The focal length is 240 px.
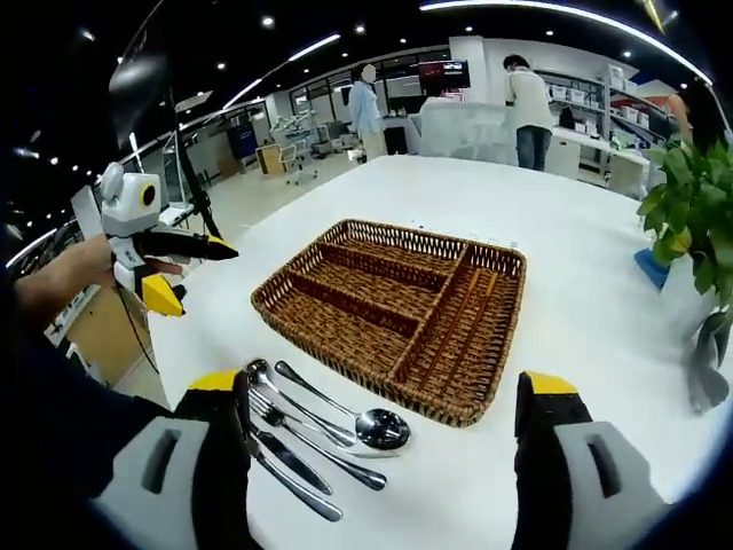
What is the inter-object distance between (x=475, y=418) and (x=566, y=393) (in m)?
0.160

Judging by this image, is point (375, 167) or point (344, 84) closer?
point (375, 167)

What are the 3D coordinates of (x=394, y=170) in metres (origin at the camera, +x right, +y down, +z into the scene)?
(0.057, -0.376, 0.884)

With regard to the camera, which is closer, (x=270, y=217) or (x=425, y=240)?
(x=425, y=240)

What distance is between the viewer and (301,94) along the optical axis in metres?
4.957

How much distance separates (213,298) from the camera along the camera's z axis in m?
0.430

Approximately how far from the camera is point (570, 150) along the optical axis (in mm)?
1585

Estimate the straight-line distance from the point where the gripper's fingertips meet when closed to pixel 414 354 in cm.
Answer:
13.7

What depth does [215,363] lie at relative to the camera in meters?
0.298

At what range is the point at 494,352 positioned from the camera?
0.838 ft

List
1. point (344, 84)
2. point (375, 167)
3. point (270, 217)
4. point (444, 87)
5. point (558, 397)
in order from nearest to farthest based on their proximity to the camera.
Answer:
point (558, 397), point (270, 217), point (375, 167), point (444, 87), point (344, 84)

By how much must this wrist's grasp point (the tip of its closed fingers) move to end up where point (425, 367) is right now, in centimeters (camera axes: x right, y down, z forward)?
(4.1, 6.0, 13.1)

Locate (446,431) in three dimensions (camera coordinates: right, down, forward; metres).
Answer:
(0.068, 0.169, 0.199)

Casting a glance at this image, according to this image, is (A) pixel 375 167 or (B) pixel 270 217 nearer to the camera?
(B) pixel 270 217

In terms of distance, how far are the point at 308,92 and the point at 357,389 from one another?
6831mm

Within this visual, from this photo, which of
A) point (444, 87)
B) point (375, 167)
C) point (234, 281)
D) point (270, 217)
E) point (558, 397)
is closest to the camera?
point (558, 397)

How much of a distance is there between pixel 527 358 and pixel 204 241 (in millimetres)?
418

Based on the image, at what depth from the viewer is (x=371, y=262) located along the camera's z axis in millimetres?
387

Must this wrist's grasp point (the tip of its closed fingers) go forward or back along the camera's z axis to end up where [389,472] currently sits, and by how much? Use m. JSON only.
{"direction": "forward", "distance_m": 0.045}

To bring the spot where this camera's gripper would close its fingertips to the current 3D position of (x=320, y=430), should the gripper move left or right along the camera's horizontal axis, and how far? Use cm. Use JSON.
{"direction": "left", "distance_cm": 7.7}

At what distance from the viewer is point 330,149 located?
15.578 ft

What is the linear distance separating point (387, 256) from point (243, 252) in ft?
1.295

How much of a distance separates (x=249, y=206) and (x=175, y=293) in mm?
3276

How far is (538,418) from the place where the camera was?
0.062 metres

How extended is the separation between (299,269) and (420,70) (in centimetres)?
301.7

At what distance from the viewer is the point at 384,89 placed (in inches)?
161.37

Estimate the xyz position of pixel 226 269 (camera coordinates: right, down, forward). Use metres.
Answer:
(-0.380, 0.007, 0.511)
